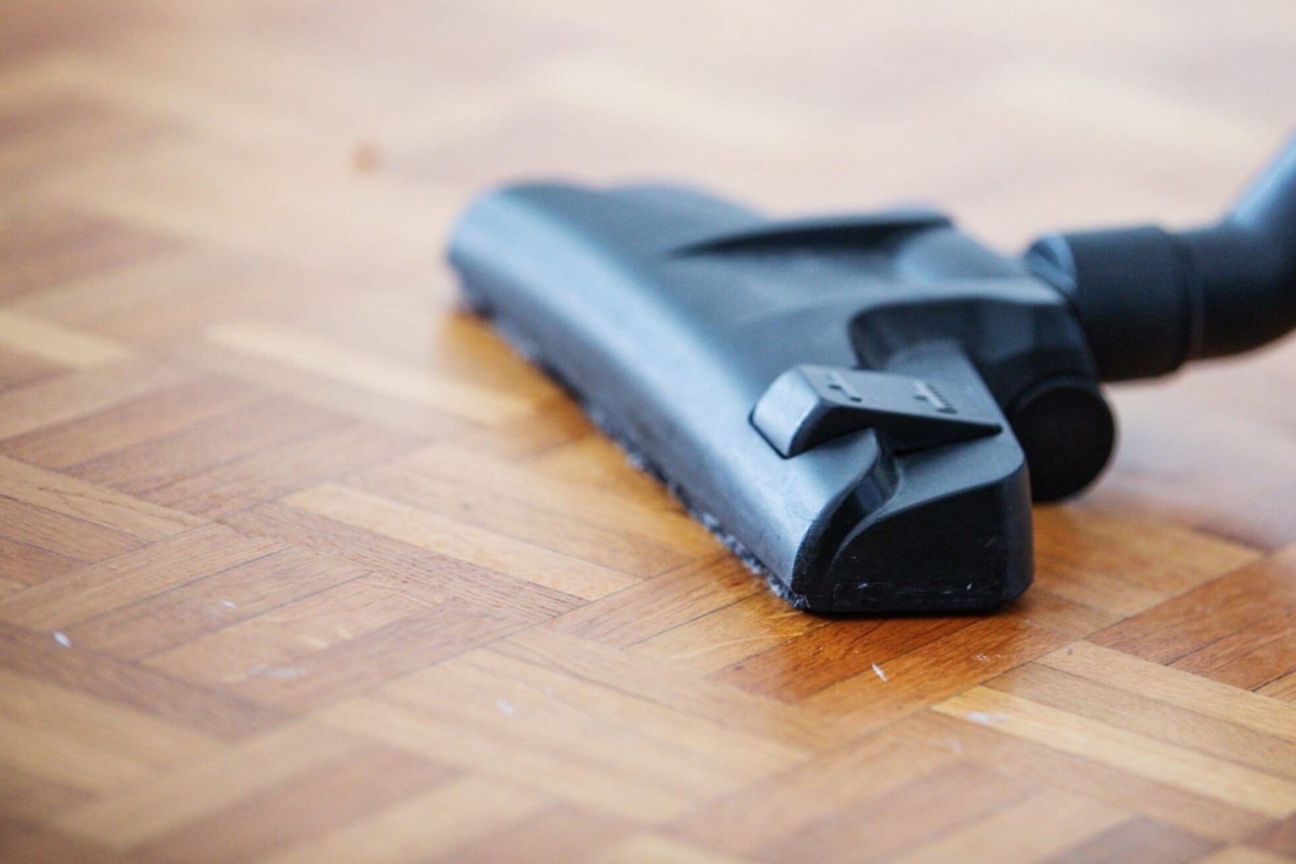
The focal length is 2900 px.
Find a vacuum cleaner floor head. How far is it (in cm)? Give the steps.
Location: (809, 382)
Endpoints: (454, 235), (1078, 488)
Span in pixels = √((1078 − 454)² + (488 − 235)²) = 673 px
Real span ≈ 21.6 cm
Depth = focal length × real span ÷ span in pixels = 2900 × 21.6 ÷ 673 = 93.1 cm
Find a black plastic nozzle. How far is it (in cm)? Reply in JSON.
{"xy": [1270, 233], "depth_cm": 98.5}
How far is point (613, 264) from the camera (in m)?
0.97
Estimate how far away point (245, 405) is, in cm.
96.2
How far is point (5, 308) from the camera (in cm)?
100.3
